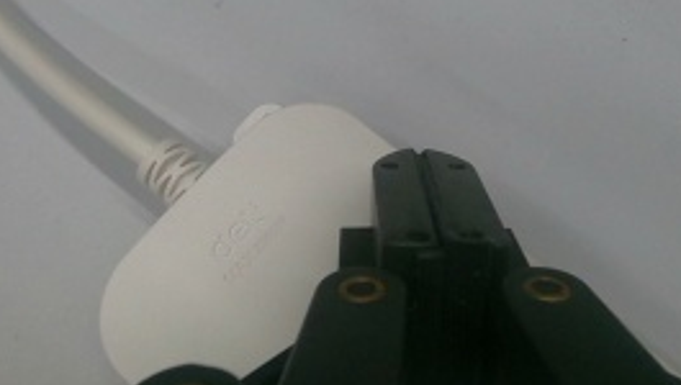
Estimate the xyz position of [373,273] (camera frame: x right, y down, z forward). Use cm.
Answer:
(0.5, 1.1, 7.6)

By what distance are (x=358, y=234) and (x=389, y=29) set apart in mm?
91

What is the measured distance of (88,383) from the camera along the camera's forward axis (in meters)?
0.135

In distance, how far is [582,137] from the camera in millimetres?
153

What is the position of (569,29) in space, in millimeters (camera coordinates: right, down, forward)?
(68, -49, 162)

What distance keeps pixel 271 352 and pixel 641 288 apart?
9.7 centimetres

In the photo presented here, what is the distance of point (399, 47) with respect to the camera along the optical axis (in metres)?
0.161

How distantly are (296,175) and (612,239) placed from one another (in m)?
0.086

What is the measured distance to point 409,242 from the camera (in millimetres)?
78

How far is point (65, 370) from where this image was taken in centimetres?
13.6

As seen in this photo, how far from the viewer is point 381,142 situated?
0.125 m

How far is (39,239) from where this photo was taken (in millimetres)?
145

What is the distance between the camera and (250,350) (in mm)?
110

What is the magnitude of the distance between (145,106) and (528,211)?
0.355 feet

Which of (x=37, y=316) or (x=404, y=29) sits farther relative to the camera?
(x=404, y=29)

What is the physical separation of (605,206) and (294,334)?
9.2 centimetres

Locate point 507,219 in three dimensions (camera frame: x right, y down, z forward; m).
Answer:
(0.044, 0.007, 0.146)

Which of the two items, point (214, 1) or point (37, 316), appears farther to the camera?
point (214, 1)

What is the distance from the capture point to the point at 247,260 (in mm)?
116

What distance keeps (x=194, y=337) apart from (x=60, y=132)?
0.254ft
